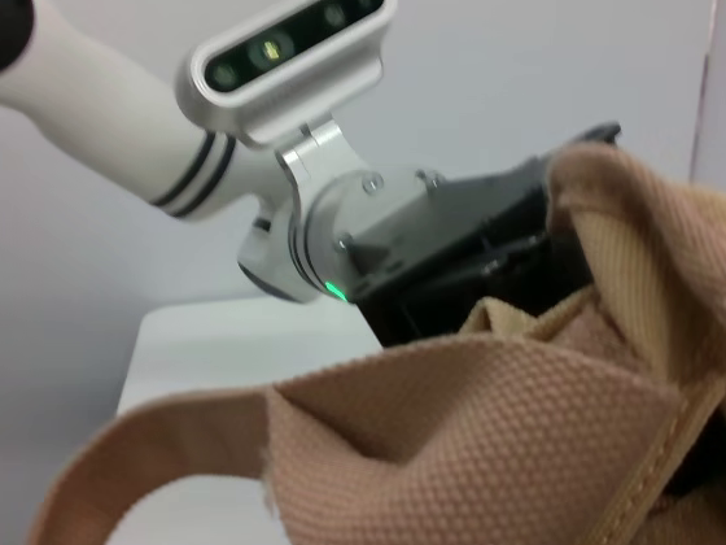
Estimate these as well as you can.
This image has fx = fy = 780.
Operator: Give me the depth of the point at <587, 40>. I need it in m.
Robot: The point at <587, 40> sits about 0.749m away.
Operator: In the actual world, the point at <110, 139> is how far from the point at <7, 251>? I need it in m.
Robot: I'd say 0.435m.
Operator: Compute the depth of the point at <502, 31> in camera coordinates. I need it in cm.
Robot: 73.7cm.
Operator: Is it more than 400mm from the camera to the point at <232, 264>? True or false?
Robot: True
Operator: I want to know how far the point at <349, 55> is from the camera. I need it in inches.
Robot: I'd estimate 10.0in.
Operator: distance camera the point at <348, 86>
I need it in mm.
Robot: I'd estimate 265mm.
